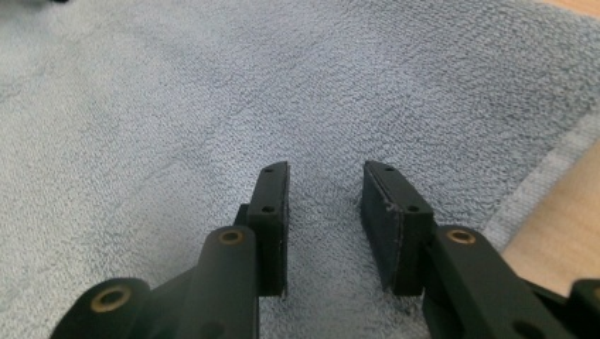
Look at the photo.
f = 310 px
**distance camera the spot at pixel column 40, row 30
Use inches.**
9.4

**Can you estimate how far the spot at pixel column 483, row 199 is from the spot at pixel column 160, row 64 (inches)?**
7.3

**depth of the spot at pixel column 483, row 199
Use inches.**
3.9

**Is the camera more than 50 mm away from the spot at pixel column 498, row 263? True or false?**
True

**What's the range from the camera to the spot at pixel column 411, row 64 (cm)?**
14.1

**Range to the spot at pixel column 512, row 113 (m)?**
0.117

